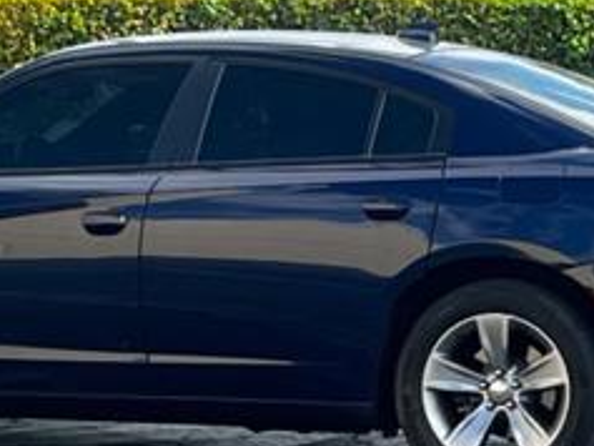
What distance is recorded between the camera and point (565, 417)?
325 inches

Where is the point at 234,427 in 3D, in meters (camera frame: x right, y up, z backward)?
(-0.22, -0.72, -9.05)

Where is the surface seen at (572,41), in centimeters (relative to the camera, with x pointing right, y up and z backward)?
(241, 159, -2257)

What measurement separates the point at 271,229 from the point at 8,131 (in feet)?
3.61

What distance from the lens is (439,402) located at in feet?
27.5

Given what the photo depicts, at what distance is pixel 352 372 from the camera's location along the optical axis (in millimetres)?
8415

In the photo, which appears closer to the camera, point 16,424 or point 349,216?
point 349,216

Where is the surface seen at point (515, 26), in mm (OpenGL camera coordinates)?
(1919, 1731, -22698)

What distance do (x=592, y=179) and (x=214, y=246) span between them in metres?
1.27

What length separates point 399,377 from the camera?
27.6 feet

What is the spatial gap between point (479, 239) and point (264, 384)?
2.90 ft

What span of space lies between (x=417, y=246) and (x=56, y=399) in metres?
1.39

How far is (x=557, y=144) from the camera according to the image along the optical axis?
8.45 m

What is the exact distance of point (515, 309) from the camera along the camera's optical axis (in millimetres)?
8267

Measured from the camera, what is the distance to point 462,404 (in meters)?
8.42

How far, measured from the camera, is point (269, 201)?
852 centimetres

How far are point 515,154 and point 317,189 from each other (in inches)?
26.0

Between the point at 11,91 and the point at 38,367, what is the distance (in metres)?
1.01

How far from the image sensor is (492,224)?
8264mm
